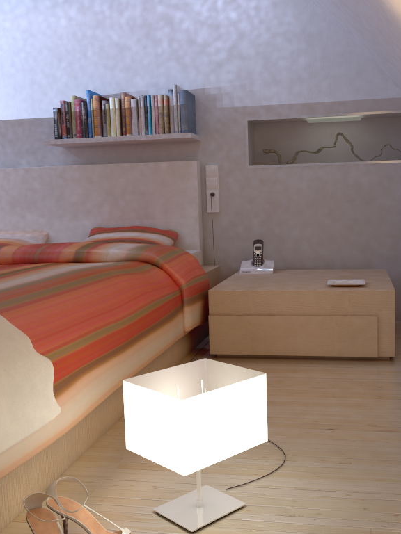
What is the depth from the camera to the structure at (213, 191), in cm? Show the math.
Edge pixels: (211, 165), (213, 212)
Physical span across the line of sight: about 29.2 cm
Apparent span = sqrt((213 - 211)^2 + (212 - 165)^2) = 47 px
Focal length: about 620 px
Depth = focal length * physical span / apparent span = 620 * 29.2 / 47 = 385.2 cm
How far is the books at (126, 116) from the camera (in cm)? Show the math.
Edge pixels: (125, 92), (127, 135)
Physical span across the line of sight: about 26.1 cm
Apparent span = sqrt((127 - 125)^2 + (135 - 92)^2) = 43 px
Depth = focal length * physical span / apparent span = 620 * 26.1 / 43 = 376.3 cm
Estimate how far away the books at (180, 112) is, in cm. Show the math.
Edge pixels: (176, 85), (177, 133)
Physical span across the line of sight: about 28.8 cm
Apparent span = sqrt((177 - 176)^2 + (133 - 85)^2) = 48 px
Depth = focal length * physical span / apparent span = 620 * 28.8 / 48 = 372.0 cm
